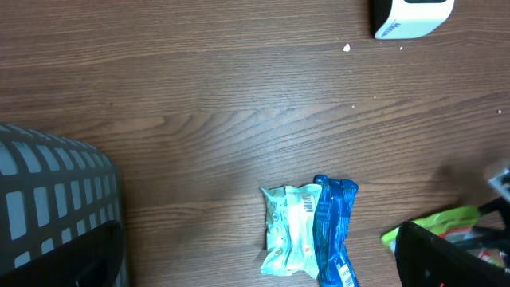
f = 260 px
How far ahead of the fingertips is the blue packet located at x=331, y=233, measured along the gripper's pointing direction?
19.1 cm.
How far ahead of the fingertips is the teal packet located at x=291, y=202, measured along the gripper's pointing direction?
21.2 cm.
Looking at the gripper, is the teal packet located at x=291, y=202 off to its left or its right?
Right.
hmm, the blue packet located at x=331, y=233... left of my hand or right?
Right.
